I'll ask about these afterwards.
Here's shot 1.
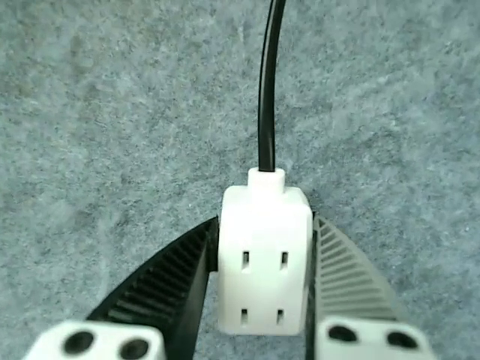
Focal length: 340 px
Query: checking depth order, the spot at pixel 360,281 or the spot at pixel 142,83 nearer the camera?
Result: The spot at pixel 360,281
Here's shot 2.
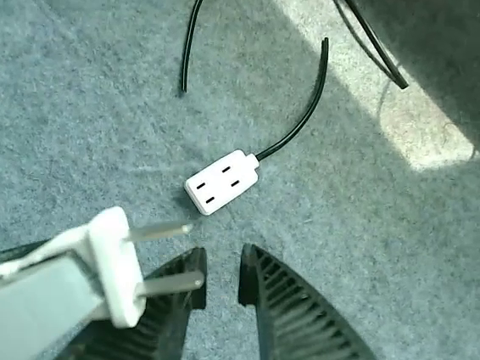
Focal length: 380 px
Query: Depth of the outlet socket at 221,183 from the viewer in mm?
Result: 278 mm
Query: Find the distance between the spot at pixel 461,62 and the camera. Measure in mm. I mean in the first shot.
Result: 126 mm
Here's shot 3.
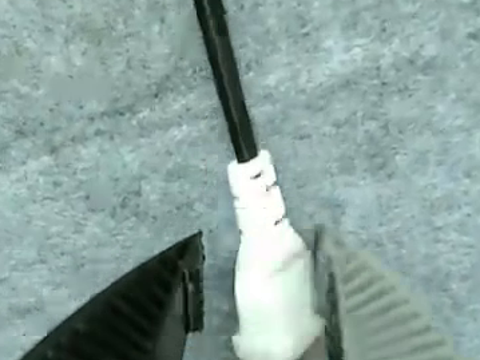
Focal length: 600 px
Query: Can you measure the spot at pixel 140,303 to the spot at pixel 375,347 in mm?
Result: 40 mm
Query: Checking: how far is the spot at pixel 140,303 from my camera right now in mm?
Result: 105 mm
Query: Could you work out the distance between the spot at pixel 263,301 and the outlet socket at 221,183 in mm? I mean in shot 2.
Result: 180 mm
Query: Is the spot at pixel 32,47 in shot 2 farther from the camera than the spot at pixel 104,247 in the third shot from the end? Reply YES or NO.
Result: YES
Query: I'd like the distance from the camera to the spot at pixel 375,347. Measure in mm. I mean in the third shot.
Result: 92 mm
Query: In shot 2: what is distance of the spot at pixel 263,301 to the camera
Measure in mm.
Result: 102 mm
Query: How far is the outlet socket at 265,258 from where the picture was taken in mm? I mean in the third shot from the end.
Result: 110 mm
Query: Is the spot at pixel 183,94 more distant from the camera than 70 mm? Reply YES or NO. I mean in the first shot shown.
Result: YES
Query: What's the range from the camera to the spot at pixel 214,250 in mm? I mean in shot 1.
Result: 121 mm
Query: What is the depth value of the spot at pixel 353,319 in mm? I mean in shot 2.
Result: 297 mm
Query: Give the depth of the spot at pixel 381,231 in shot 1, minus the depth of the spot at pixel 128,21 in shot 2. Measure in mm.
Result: -160 mm
